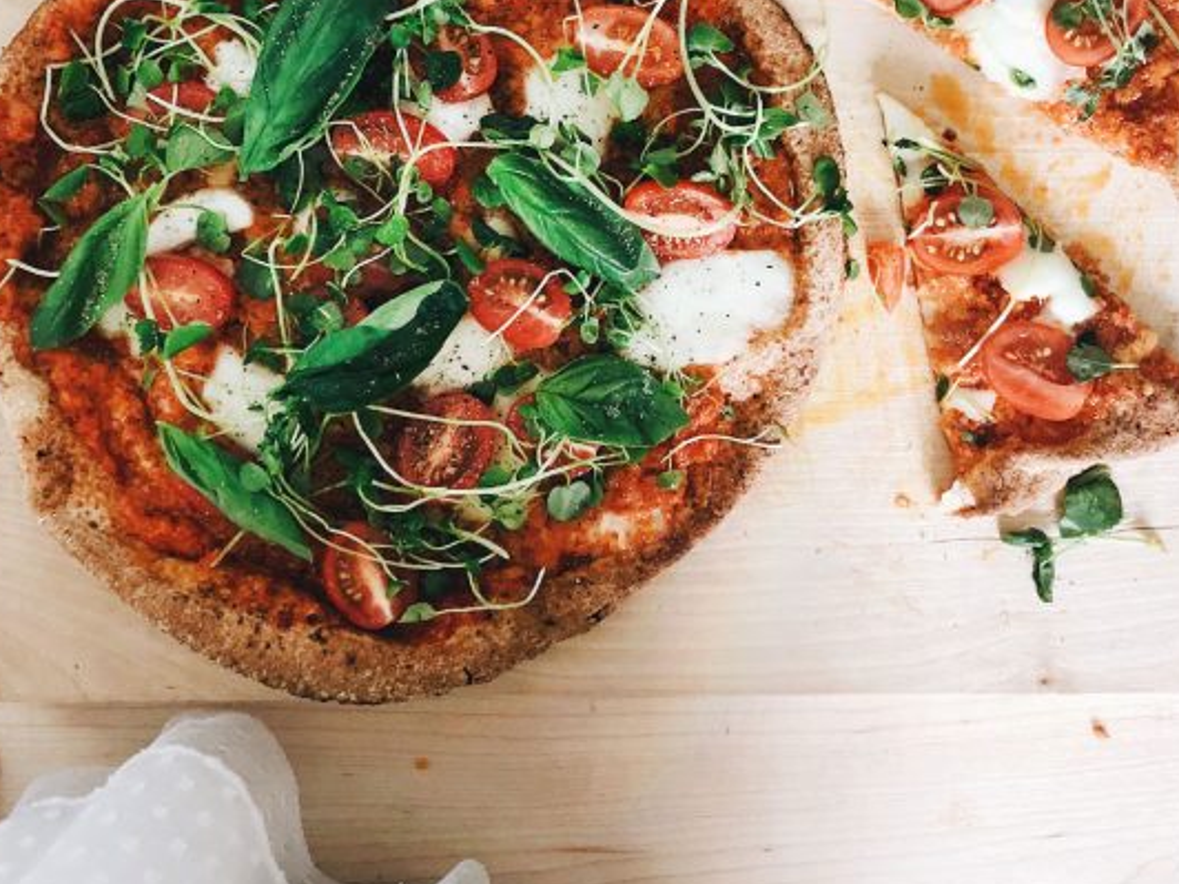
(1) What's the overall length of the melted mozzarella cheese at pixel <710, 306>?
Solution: 0.053 meters.
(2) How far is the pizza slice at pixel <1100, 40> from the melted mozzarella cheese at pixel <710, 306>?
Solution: 0.135 meters.
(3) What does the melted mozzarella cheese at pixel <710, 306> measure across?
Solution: 0.032 meters.
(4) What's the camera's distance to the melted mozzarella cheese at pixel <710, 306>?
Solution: 0.660 meters.
